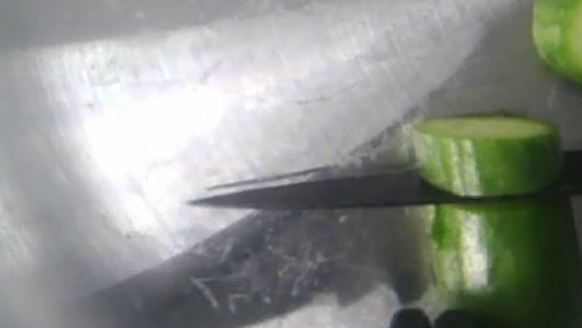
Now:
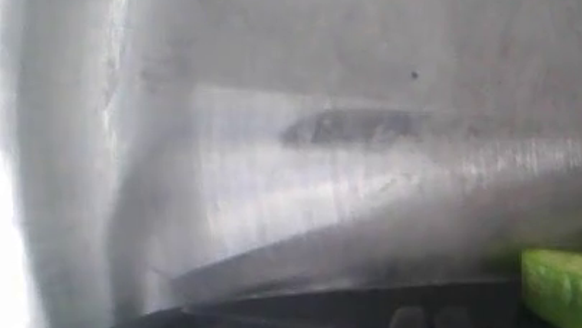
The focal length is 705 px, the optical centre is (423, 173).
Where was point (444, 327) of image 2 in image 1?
on the gripper
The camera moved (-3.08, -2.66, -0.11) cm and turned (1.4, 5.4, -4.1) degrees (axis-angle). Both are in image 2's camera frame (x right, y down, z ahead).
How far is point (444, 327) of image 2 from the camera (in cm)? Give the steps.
In image 1: it moves with the camera, so can't triangulate
Estimated depth ≈ 10.7 cm
